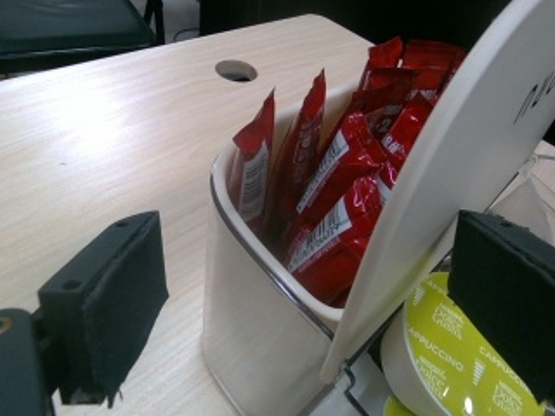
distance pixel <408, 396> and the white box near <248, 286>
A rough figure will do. roughly 7 centimeters
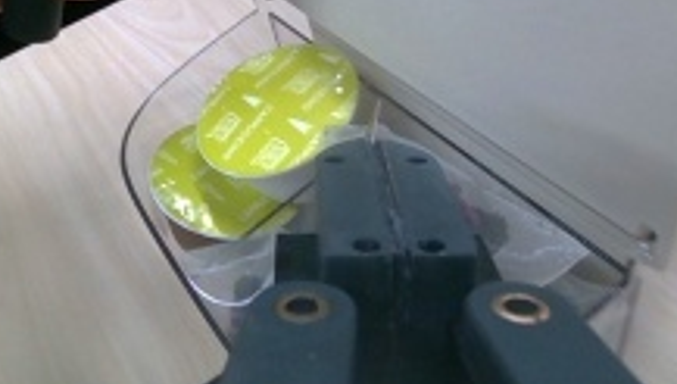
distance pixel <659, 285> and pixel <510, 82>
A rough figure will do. roughly 6 centimeters
